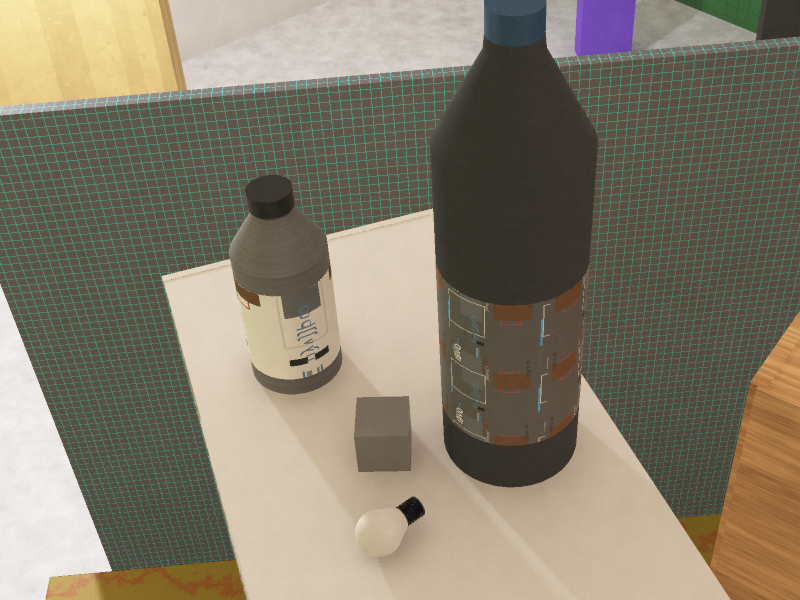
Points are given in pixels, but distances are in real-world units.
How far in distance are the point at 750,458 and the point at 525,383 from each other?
0.260m

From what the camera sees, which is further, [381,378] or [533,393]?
[381,378]

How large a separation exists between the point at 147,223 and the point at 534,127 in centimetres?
89.0

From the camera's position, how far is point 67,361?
1491mm

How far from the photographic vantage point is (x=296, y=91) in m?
1.245

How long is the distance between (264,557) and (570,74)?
0.766m

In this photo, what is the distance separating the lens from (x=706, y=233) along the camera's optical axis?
142.4 cm

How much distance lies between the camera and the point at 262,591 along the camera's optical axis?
2.150 feet

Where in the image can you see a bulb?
[386, 527]

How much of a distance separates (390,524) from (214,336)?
0.789 feet

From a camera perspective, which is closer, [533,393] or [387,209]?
[533,393]

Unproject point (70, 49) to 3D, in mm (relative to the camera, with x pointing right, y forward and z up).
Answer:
(-733, 2461, 557)

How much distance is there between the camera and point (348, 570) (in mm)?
663

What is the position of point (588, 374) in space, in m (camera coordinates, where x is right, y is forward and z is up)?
(0.269, 1.580, -0.106)

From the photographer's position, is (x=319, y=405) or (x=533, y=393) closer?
(x=533, y=393)

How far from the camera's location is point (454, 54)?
3.999 m

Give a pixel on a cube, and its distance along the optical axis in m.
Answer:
[383, 434], 0.697 m

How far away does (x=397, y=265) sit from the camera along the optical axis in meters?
0.875

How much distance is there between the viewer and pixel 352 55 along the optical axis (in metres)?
4.036
